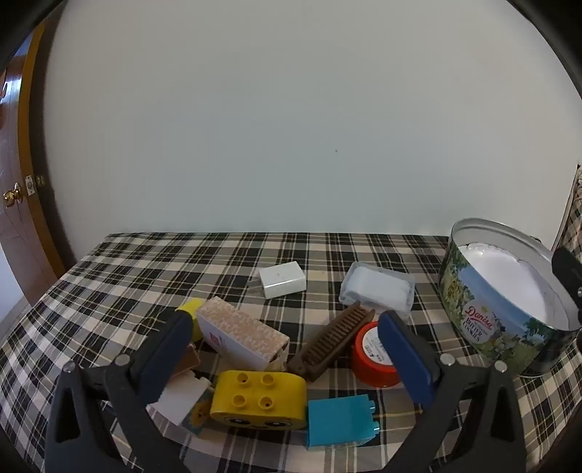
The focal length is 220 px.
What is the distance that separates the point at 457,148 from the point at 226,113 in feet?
1.303

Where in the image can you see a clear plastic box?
[378,289]

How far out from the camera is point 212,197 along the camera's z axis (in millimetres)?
374

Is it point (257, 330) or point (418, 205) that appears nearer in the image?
point (257, 330)

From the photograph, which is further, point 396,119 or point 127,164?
point 127,164

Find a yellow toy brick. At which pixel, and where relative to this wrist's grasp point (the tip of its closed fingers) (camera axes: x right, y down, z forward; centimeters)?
(260, 398), offset (-1.3, 5.0, -2.5)

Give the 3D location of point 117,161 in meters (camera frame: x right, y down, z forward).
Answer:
(-0.359, -0.190, 0.351)

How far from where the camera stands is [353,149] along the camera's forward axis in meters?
0.310

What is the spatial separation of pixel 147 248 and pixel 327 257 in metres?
0.318

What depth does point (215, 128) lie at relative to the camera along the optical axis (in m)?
0.314

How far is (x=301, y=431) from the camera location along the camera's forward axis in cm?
11.6

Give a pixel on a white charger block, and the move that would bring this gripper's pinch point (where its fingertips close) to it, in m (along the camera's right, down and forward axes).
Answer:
(283, 279), offset (-0.001, -0.002, 0.110)

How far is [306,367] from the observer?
0.151 meters

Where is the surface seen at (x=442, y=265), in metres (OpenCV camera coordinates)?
(0.203, 0.020, 0.233)

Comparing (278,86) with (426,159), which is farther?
(426,159)

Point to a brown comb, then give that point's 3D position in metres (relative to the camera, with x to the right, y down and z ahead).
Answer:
(333, 340), at (0.041, 0.076, 0.173)

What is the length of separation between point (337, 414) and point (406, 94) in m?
0.402

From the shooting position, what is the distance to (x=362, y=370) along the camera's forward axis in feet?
0.473

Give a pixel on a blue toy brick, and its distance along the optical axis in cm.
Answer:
[340,420], 9.7 cm

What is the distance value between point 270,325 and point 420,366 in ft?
0.536

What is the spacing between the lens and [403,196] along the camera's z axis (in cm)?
33.3

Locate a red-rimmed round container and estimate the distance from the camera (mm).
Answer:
(373,358), 143 mm

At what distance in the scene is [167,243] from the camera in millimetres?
369
